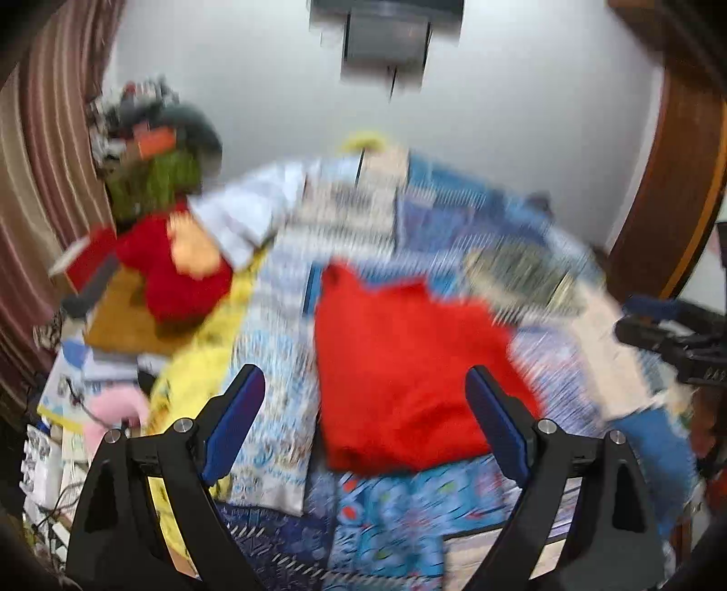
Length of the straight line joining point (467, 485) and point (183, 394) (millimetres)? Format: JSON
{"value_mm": 312}
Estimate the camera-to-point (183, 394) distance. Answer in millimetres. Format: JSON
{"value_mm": 235}
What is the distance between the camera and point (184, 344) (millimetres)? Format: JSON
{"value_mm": 397}
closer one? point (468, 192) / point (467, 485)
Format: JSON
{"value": "point (467, 485)"}
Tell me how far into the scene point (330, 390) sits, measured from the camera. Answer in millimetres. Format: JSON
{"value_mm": 258}
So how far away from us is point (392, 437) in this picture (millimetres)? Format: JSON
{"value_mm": 234}
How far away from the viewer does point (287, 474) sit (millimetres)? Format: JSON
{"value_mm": 230}
